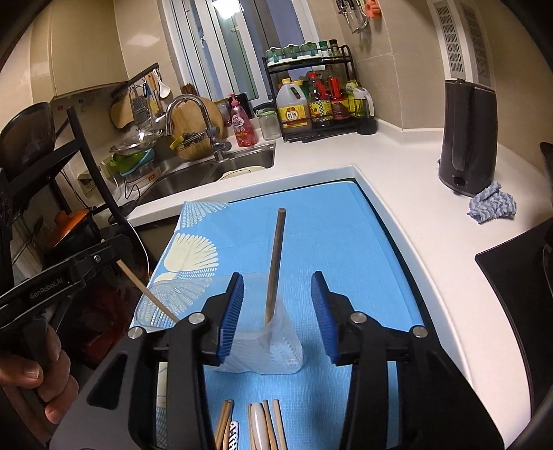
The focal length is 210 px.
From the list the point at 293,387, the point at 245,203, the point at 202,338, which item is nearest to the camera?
the point at 202,338

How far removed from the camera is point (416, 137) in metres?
0.56

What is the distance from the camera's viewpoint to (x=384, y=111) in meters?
0.65

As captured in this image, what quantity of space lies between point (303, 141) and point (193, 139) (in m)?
0.50

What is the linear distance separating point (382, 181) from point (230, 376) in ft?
1.61

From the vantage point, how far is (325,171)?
21.96 inches

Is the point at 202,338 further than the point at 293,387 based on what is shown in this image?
No

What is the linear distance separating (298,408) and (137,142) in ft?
3.82

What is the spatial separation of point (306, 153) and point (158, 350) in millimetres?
719

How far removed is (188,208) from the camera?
0.59 metres

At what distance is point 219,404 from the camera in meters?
0.20

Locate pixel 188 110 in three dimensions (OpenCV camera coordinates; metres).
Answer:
(-0.457, -0.606, 0.916)

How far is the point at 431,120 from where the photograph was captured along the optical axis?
52.4 centimetres

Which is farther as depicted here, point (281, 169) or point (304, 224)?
point (281, 169)

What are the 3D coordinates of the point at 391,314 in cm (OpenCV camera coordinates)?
(16.3, 12.4, 25.0)

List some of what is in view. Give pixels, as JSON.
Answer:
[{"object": "dark grey kettle", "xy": [468, 135]}]

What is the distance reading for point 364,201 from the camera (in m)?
0.47

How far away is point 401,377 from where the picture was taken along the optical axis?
5.7 centimetres
